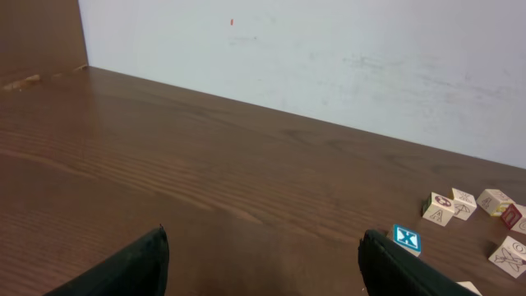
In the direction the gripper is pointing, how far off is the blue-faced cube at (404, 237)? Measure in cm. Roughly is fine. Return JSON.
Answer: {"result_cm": 16}
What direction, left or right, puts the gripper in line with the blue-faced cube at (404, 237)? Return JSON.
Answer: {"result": "right"}
